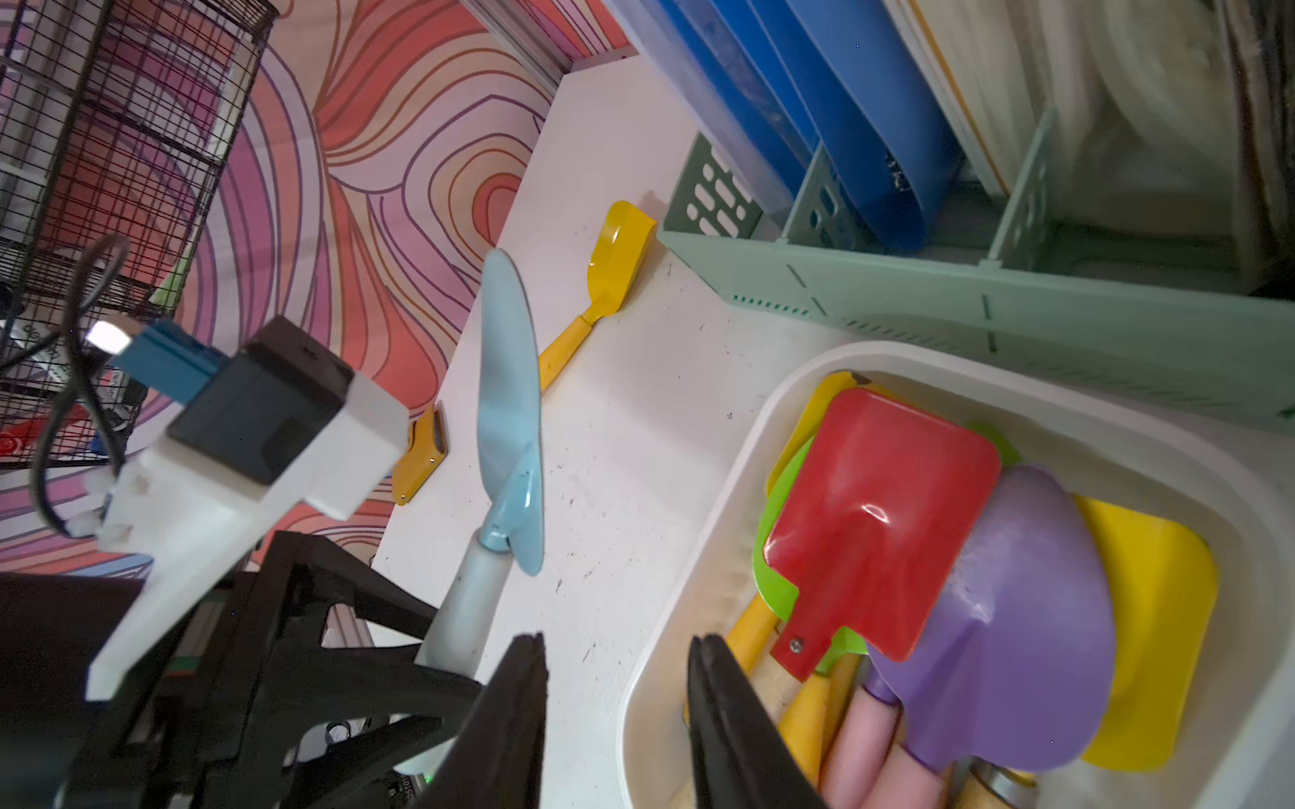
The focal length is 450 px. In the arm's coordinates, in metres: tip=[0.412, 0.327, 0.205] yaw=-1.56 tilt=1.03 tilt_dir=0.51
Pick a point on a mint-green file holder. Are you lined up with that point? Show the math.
Mint-green file holder: at (912, 309)
Spot straight below the gripper: (828, 634)
Gap right in the picture ≈ 0.057 m
Gap up in the picture ≈ 0.128 m
Picture right, in the arm's axes = (cos(yaw), sin(yaw)) = (cos(-1.56), sin(-1.56)) = (0.011, -1.000)
Picture up, in the arm's axes = (-sin(yaw), cos(yaw)) = (1.000, 0.011)
Move = gap right * picture right + gap up * picture up = 0.057 * (0.011, -1.000) + 0.128 * (1.000, 0.011) = (0.129, -0.056) m
Goal = tip + move = (0.412, 0.327) + (0.129, -0.056) = (0.541, 0.271) m
Distance to move = sqrt(0.129^2 + (-0.056)^2) = 0.141 m
Lined up (within 0.02 m)? 0.141 >= 0.02, so no
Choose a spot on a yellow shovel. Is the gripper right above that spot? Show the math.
Yellow shovel: at (617, 259)
Spot straight below the gripper: (828, 634)
Gap right in the picture ≈ -0.143 m
Gap up in the picture ≈ 0.270 m
Picture right, in the arm's axes = (cos(yaw), sin(yaw)) = (cos(-1.56), sin(-1.56)) = (0.011, -1.000)
Picture up, in the arm's axes = (-sin(yaw), cos(yaw)) = (1.000, 0.011)
Move = gap right * picture right + gap up * picture up = -0.143 * (0.011, -1.000) + 0.270 * (1.000, 0.011) = (0.268, 0.146) m
Goal = tip + move = (0.412, 0.327) + (0.268, 0.146) = (0.680, 0.473) m
Distance to move = sqrt(0.268^2 + 0.146^2) = 0.305 m
Lined up (within 0.02 m)? 0.305 >= 0.02, so no
